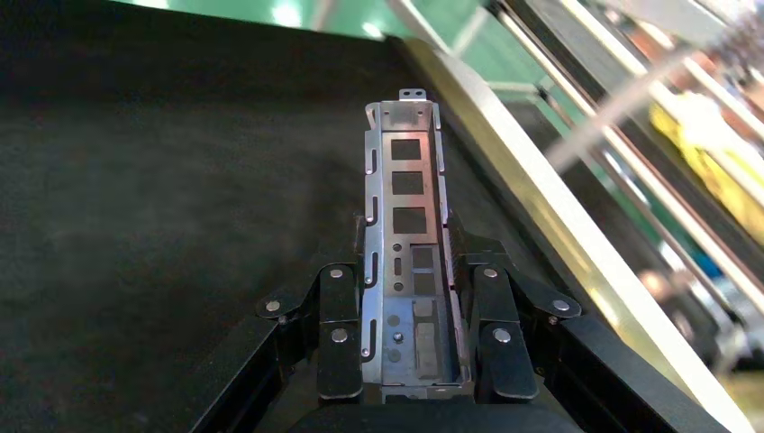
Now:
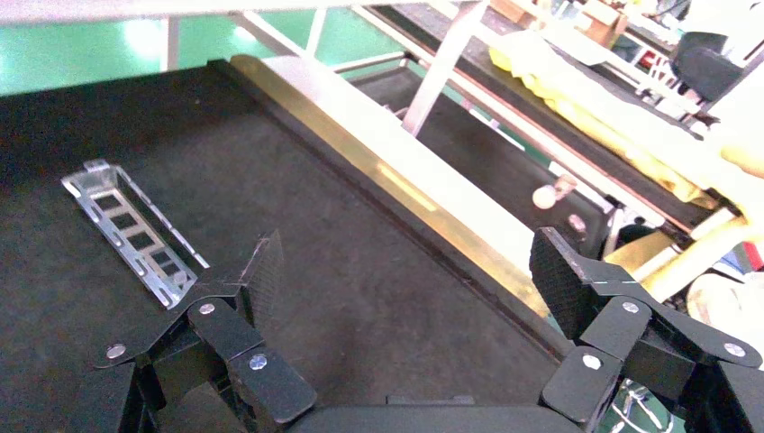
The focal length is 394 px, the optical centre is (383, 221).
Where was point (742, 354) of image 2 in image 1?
on the gripper
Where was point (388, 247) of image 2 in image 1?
hidden
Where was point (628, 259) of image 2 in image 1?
[762, 396]
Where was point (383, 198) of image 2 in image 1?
[538, 238]
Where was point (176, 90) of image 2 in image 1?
[348, 55]
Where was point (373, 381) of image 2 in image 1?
out of view
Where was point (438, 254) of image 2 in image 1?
hidden
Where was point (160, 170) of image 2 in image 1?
[317, 133]
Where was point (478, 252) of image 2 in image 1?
[634, 340]
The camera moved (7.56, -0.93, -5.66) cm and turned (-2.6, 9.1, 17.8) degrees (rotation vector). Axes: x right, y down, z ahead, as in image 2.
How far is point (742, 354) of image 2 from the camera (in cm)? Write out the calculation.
Same point in image 1: it moves with the camera, so can't triangulate
Depth by eye ≈ 8.9 cm
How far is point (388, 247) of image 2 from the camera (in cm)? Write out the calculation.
Same point in image 1: hidden, so can't triangulate
Depth by eye ≈ 37.9 cm
